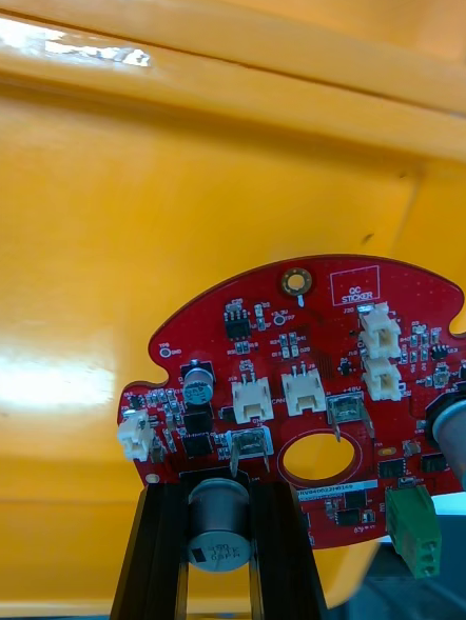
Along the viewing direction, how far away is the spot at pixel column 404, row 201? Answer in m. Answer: 0.231
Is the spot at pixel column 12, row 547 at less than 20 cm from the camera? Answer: nope
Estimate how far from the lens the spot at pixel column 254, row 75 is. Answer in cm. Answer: 13.4
